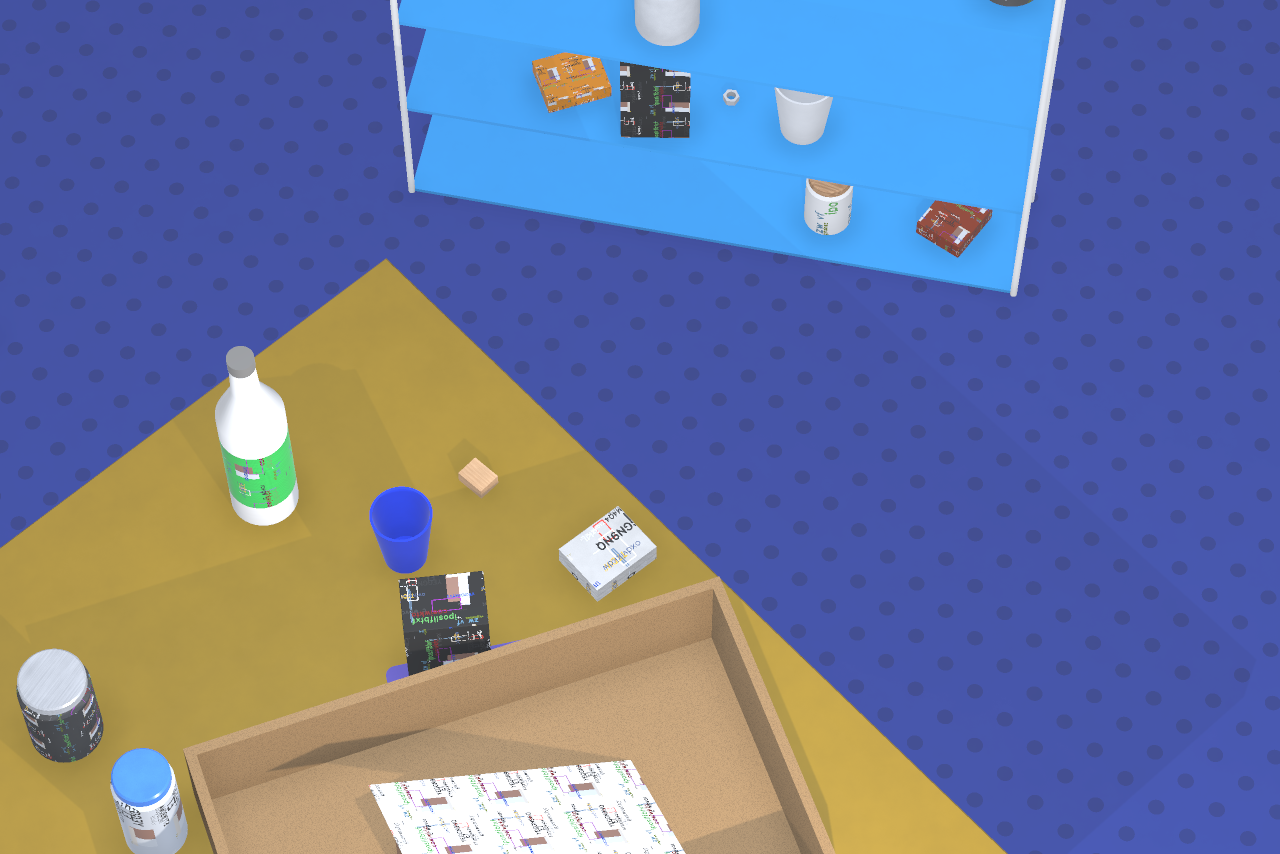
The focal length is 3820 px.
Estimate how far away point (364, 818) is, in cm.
408.8
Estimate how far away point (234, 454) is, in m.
4.14
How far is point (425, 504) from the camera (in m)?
4.18
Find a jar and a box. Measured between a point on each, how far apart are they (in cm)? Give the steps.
Jar: pixel (148, 802), depth ≈ 394.3 cm
Box: pixel (607, 553), depth ≈ 421.8 cm
Gap in the image plane ≈ 53.3 cm
Depth gap = 421.8 − 394.3 = 27.5 cm
Straight-line distance = √(gap in the image plane² + depth gap²) = √(53.3² + 27.5²) = 60.0 cm
